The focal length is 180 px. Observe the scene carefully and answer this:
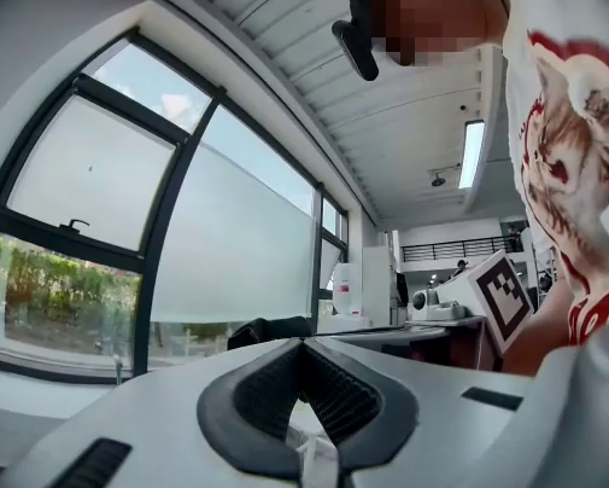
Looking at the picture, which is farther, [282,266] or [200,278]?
[282,266]

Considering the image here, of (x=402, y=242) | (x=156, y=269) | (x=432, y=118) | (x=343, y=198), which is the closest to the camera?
(x=156, y=269)

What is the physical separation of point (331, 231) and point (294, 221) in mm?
1122

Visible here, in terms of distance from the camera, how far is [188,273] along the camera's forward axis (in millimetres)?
1073

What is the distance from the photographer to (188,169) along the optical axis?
3.693 ft

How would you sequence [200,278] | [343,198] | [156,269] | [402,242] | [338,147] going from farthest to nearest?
1. [402,242]
2. [343,198]
3. [338,147]
4. [200,278]
5. [156,269]

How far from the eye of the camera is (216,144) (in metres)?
1.34

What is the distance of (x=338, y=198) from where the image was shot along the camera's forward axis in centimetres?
324.9

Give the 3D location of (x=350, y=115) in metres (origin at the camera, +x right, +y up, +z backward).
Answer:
(0.570, 1.590, -1.947)

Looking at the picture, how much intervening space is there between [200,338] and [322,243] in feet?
6.66

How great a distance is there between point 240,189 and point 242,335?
119.7 centimetres

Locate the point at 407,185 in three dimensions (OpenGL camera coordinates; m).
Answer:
(1.970, 1.129, -3.153)

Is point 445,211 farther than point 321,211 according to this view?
Yes

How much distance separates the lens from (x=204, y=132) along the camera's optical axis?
115.7 cm

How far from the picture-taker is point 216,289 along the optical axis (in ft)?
4.05

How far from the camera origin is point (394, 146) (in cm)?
233.2

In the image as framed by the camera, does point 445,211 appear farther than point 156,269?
Yes

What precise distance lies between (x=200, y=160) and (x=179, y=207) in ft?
1.42

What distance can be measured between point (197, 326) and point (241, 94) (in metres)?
2.00

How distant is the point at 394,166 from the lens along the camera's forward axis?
271.1cm

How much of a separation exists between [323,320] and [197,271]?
170.4cm

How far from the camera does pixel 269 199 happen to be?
6.037 feet

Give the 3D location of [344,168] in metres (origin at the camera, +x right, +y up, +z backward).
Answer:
(0.602, 1.141, -2.603)
